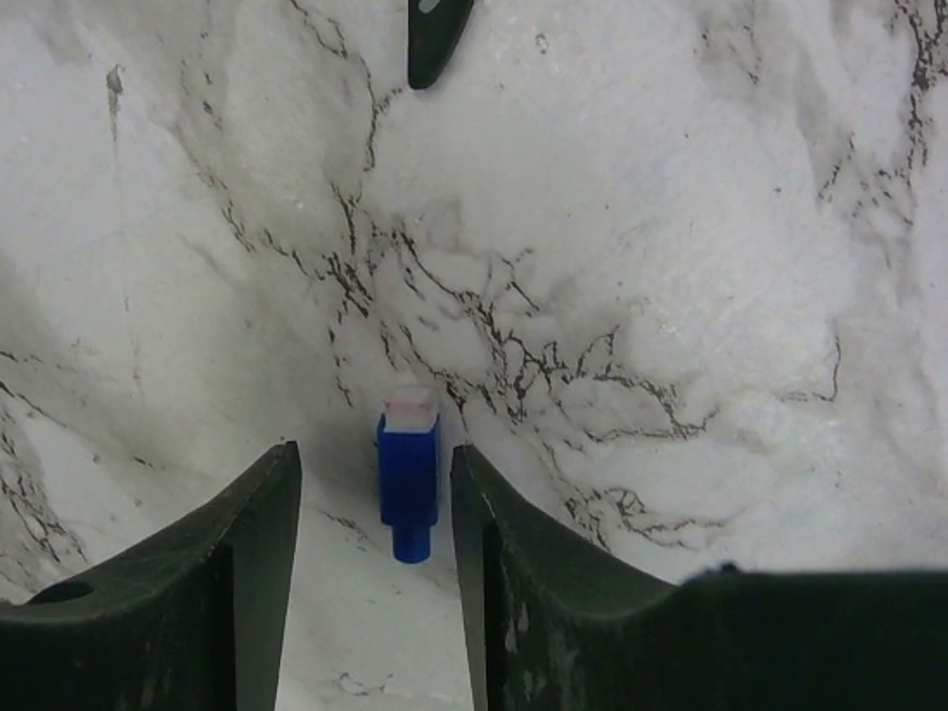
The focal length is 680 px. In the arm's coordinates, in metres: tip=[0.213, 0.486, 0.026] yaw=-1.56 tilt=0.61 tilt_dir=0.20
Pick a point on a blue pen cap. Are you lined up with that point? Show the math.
Blue pen cap: at (412, 417)
Spot straight below the gripper: (373, 458)
Offset right in the picture ≈ 0.008 m
Offset up in the picture ≈ 0.009 m
Picture right, in the arm's axes = (cos(yaw), sin(yaw)) = (cos(-1.56), sin(-1.56)) = (0.011, -1.000)
Picture up, in the arm's axes = (-sin(yaw), cos(yaw)) = (1.000, 0.011)
Move = offset right · picture right + offset up · picture up = 0.008 · (0.011, -1.000) + 0.009 · (1.000, 0.011) = (0.009, -0.008) m
Goal = tip + move = (0.213, 0.486) + (0.009, -0.008) = (0.222, 0.478) m
Distance to move = √(0.009² + (-0.008)²) = 0.012 m
Lined up (within 0.02 m)? 0.012 < 0.02, so yes
